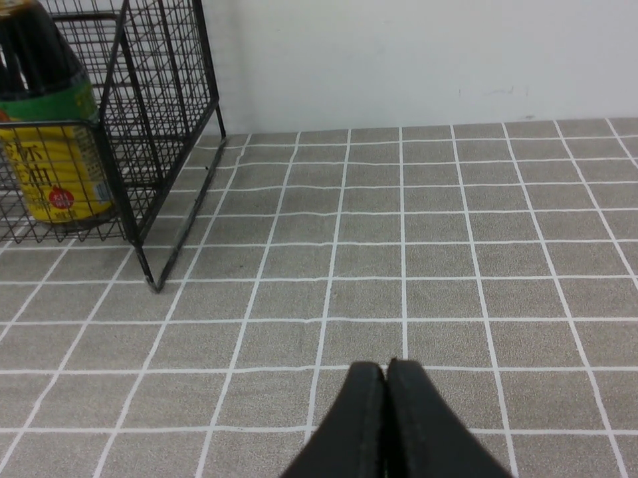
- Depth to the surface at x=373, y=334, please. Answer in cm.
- Depth: 35.3 cm.
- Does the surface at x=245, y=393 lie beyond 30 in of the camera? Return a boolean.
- False
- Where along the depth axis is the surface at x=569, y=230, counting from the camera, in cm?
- About 42.4 cm.
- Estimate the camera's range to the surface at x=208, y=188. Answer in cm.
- 50.8 cm or so.
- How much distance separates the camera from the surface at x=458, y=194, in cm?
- The depth is 47.2 cm.
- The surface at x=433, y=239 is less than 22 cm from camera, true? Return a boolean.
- False
